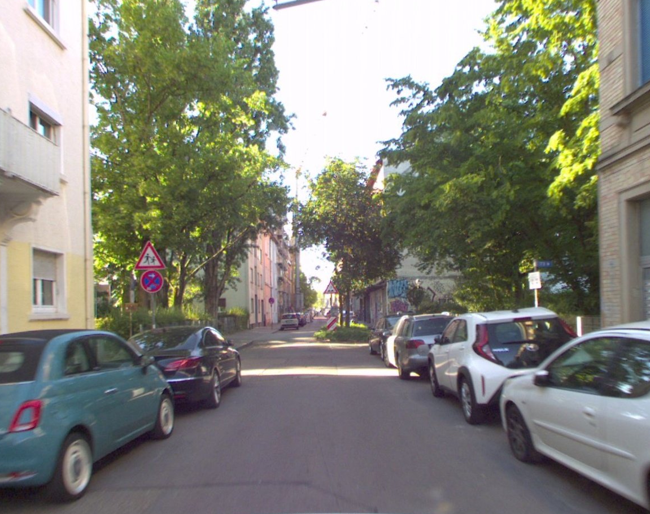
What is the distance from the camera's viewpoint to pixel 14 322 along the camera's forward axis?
11.0 m

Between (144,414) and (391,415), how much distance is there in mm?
3589

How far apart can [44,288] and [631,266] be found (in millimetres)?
12880

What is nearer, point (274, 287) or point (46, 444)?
point (46, 444)

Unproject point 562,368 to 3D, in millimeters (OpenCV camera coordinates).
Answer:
(2050, 961, 4715)

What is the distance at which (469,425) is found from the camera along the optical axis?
281 inches

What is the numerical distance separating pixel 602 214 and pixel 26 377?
1057 centimetres

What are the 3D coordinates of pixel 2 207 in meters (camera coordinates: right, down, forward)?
(-6.36, -0.95, 10.76)

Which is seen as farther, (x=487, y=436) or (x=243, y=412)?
(x=243, y=412)

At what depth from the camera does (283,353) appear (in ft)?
67.8

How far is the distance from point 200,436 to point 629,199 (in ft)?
28.3

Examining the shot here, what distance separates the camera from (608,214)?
35.8 feet

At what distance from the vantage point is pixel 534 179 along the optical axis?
57.5ft

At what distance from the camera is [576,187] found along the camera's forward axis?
1513 centimetres

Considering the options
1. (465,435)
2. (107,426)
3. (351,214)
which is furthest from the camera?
(351,214)

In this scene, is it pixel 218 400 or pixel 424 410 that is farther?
pixel 218 400

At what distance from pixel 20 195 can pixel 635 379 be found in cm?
1083

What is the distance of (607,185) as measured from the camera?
1098 cm

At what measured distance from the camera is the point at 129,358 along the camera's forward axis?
6189 millimetres

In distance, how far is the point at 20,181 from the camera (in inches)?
390

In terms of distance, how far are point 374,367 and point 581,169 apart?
7073 millimetres

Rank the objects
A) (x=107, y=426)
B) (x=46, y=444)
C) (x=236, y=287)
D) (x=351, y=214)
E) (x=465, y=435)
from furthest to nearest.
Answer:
(x=236, y=287) → (x=351, y=214) → (x=465, y=435) → (x=107, y=426) → (x=46, y=444)

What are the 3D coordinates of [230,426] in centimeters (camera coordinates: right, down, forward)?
(-131, 229, 729)
